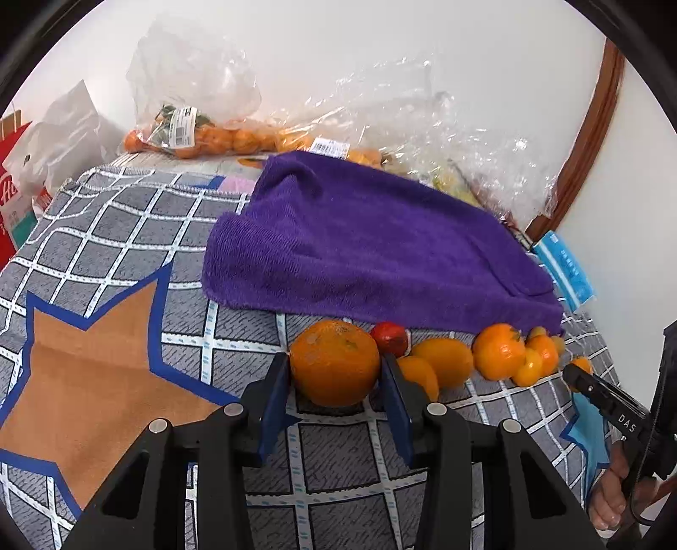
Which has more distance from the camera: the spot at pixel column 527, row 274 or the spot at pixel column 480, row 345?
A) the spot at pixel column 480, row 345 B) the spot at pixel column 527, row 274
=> B
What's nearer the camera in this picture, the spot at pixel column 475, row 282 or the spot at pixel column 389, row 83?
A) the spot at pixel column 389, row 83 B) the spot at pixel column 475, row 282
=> B
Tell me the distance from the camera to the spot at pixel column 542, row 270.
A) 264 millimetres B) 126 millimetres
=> A
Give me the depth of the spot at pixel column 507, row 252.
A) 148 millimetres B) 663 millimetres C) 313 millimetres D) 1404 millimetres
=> C
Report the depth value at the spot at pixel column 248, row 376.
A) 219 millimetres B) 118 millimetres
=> B
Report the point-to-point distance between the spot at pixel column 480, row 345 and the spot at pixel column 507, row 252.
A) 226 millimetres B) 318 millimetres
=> A
